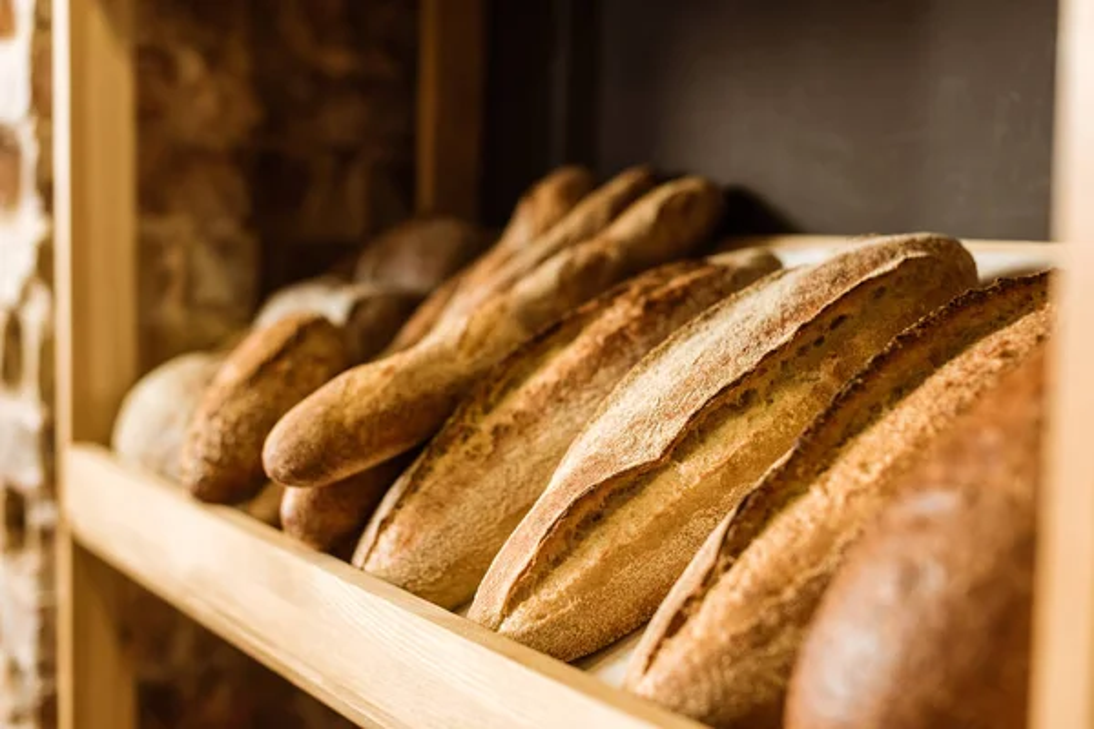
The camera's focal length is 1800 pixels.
### Distance from the round loaf at x=163, y=412 to the spot at x=309, y=582, in feet? Tell me briefly.
Roughly 1.4ft.

### Please report the distance between the lens and the round loaf at x=163, y=412. (in feet) Tell me briefly.
Approximately 5.9ft.

### Quick one: depth of the spot at x=941, y=595, in feet? Tell me briefly.
About 3.3ft from the camera.

### At what distance from the camera does the spot at x=309, y=582 appear, in feet? Tell me briefly.
Close to 4.7ft.

### Check whether the distance from the camera to the spot at x=143, y=502 is below 7.8ft.
yes

### Find the distance between the spot at x=22, y=440 and the camera. (in feet) Tell me briefly.
Somewhere near 6.7ft.

